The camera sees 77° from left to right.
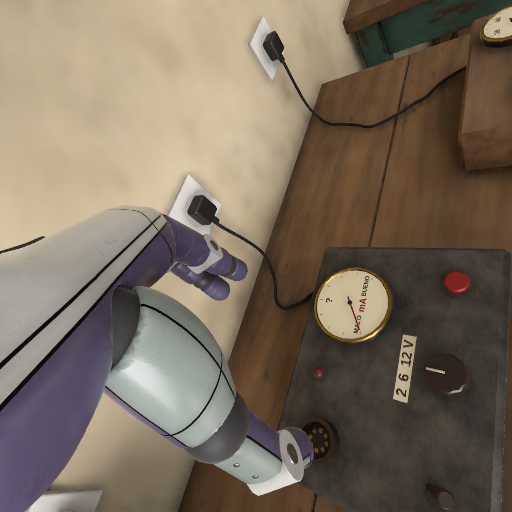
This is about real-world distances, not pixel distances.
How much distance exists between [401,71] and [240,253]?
53.0 centimetres

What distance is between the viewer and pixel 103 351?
67mm

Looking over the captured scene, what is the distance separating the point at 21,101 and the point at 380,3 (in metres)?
0.937

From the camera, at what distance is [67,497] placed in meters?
0.374

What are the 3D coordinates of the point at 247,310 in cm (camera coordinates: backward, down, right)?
(-62.2, 10.6, -1.7)

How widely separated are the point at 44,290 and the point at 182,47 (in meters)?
0.547

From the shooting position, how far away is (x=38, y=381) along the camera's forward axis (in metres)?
0.052

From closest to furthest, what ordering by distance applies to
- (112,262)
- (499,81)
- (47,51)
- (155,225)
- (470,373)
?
(112,262)
(155,225)
(470,373)
(47,51)
(499,81)

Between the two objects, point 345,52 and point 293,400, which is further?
point 345,52

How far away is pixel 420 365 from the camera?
0.337m

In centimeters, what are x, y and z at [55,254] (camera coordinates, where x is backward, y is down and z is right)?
(-7.2, 0.0, -4.5)

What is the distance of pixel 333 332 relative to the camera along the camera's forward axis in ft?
1.294

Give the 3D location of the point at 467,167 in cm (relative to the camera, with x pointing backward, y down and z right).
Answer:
(-49.3, -13.7, 32.7)

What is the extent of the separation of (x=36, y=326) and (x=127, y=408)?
3.7cm

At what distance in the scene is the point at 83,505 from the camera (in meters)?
0.389

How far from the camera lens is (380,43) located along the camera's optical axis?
0.958 metres

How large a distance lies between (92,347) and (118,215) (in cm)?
5.5

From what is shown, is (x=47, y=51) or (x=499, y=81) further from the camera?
(x=499, y=81)

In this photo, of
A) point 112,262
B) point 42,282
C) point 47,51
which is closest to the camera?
point 42,282

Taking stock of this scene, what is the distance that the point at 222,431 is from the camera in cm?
9.2

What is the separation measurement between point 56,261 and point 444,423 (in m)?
0.361

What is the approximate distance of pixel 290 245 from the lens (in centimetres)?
63.8

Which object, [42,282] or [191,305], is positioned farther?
[191,305]
